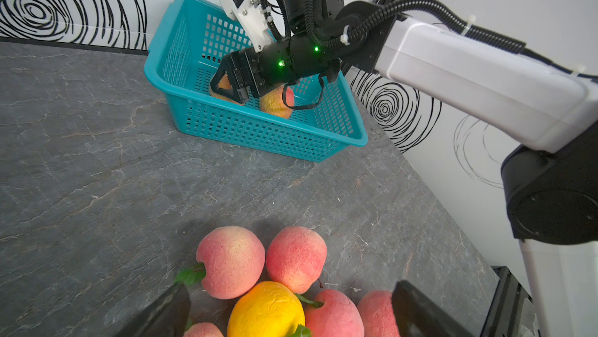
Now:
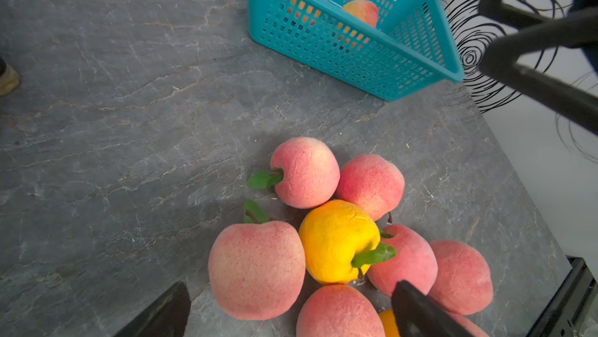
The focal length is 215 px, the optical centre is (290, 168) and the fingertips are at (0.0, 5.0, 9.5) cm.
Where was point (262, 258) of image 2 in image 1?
out of view
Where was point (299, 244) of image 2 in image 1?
out of view
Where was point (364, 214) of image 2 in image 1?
[286, 294]
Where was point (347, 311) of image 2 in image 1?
out of view
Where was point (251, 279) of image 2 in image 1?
out of view
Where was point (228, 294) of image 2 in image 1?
out of view
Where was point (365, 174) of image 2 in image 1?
[287, 251]
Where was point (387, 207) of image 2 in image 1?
[310, 279]
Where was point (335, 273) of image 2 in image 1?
out of view
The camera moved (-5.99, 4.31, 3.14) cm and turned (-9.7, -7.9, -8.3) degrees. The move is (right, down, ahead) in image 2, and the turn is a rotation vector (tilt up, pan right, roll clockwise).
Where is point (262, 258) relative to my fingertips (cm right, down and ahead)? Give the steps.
Match in image 1: out of view, so can't triangulate
Depth ≈ 15.5 cm
Right of the camera ≈ -2.0 cm
Down from the camera ≈ 6.0 cm
Offset = (right, down, depth) - fingertips = (-2.0, 6.0, 15.5) - (0.0, 5.0, 9.5) = (-2.0, 1.0, 6.0) cm
Would closing now pinch that exact spot? no
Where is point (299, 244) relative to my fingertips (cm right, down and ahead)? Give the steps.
Match in image 1: out of view, so can't triangulate
Depth ≈ 18.0 cm
Right of the camera ≈ 0.8 cm
Down from the camera ≈ 6.0 cm
Offset = (right, down, depth) - fingertips = (0.8, 6.0, 18.0) - (0.0, 5.0, 9.5) = (0.8, 1.0, 8.5) cm
Would closing now pinch that exact spot? no
